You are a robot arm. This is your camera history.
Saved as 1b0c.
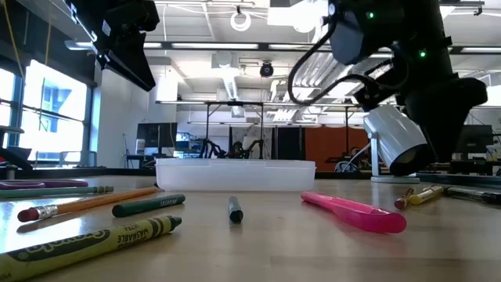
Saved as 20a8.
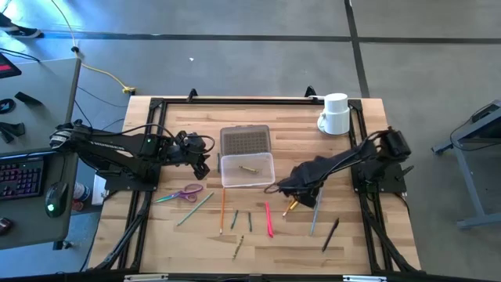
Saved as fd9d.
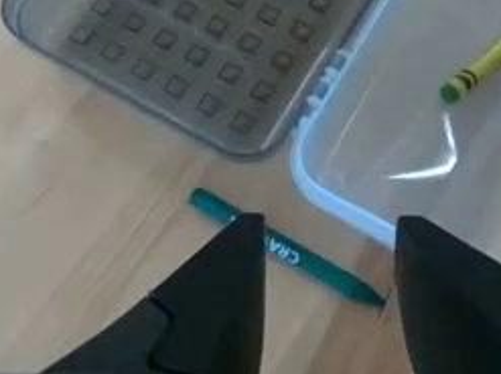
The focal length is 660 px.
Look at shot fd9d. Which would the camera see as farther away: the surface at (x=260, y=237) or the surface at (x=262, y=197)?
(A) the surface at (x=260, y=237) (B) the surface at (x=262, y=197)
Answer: (B)
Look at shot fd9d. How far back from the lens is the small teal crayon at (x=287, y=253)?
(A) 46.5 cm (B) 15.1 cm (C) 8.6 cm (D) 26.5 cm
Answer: (D)
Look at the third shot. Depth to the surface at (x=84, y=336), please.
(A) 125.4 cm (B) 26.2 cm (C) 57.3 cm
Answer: (B)
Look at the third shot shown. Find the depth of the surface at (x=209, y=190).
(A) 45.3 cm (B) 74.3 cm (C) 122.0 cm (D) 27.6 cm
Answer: (D)
